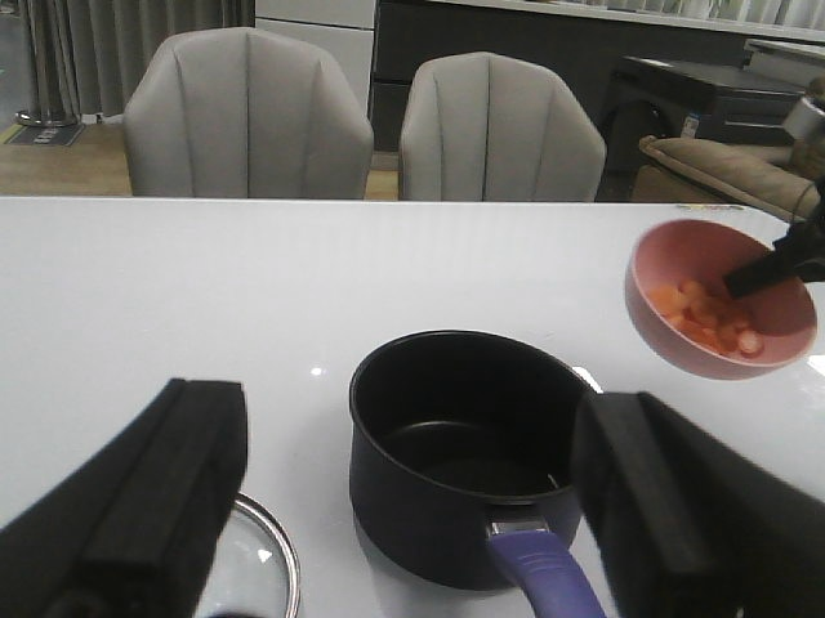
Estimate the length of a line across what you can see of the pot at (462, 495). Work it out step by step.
Actual size ≈ 17.0 cm
Edges: (476, 332), (476, 589)
Size in pixels = 589 - 332 = 257 px
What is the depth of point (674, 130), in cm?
203.6
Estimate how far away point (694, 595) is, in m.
0.077
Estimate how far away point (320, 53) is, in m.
1.335
